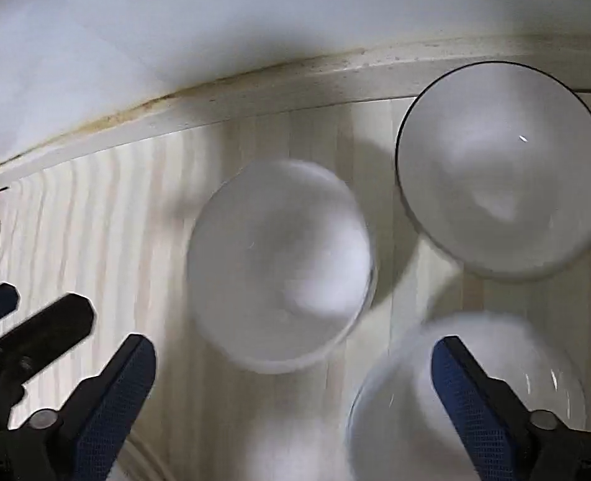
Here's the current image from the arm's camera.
Tell me how far into the scene pixel <58, 419> sits, measured from the camera. I need it in centimetres. Approx. 6.5 cm
Pixel <487, 407> or the dark-rimmed bowl at <503, 169>, farther from camera? The dark-rimmed bowl at <503, 169>
Under 20 cm from the camera, pixel <132, 224>? Yes or no? No
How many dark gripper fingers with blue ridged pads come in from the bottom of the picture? There are two of them.
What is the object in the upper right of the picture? It is a white bowl with a thin dark rim.
What's the distance from my viewpoint to pixel <75, 75> in centimetres? Approx. 23.7 cm
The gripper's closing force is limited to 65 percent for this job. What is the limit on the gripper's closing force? 65 percent
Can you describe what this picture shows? Seen from above, pale round dishes sit on a light surface with wood-like stripes, with dark gripper parts reaching in from the bottom and left edges.
